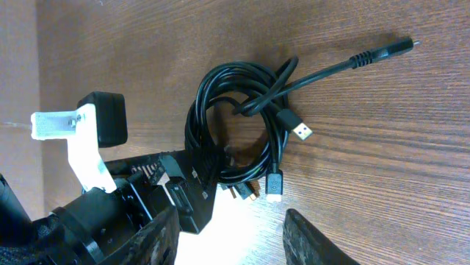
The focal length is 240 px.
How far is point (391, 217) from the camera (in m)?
0.179
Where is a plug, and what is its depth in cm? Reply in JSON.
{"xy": [291, 121], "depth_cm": 20.0}
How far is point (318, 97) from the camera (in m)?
0.209
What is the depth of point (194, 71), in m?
0.301
